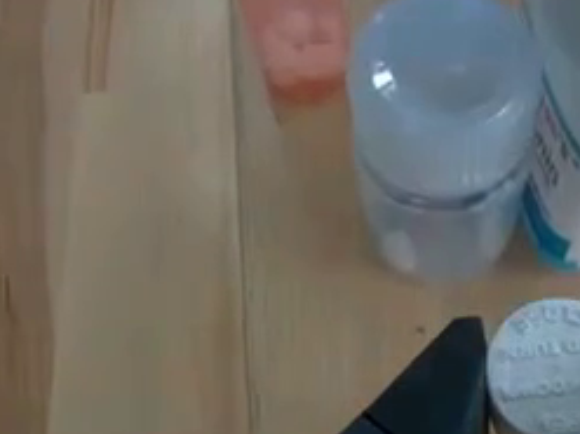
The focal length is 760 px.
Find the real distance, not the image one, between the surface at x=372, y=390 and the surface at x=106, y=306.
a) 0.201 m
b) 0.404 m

a

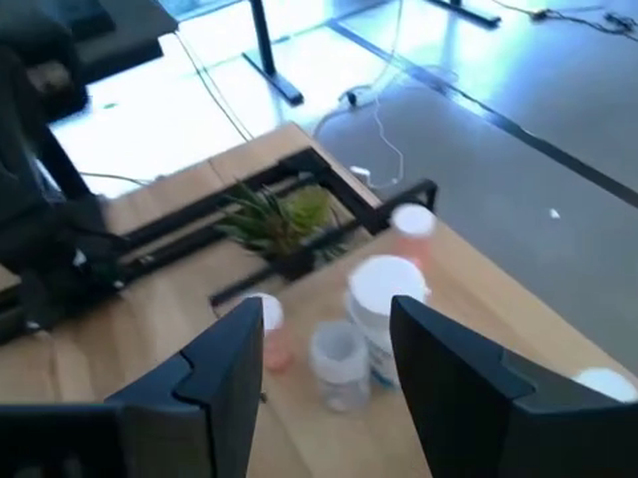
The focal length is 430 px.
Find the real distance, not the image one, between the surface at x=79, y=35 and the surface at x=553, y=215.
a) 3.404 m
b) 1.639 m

b

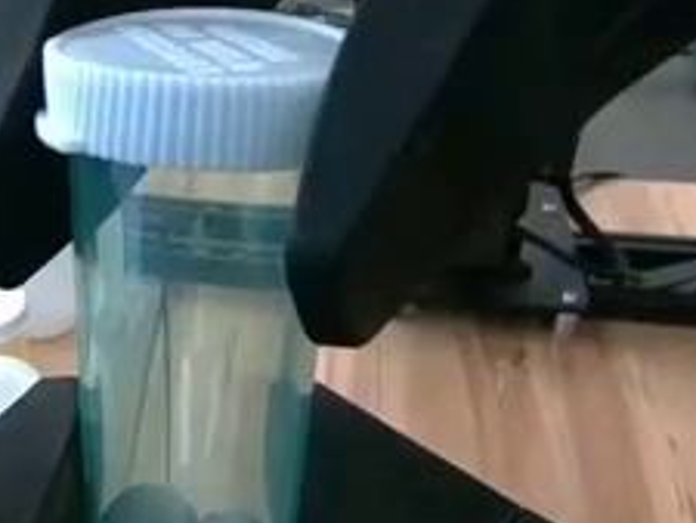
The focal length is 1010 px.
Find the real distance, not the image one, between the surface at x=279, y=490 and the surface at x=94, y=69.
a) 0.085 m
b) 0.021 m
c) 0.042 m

c

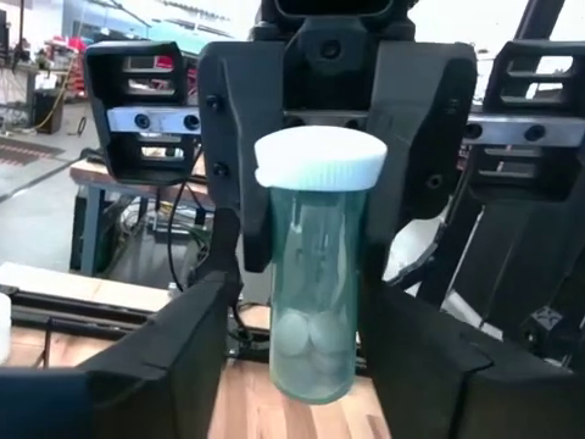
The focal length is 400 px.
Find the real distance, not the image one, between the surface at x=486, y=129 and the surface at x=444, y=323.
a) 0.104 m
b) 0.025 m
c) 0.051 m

a

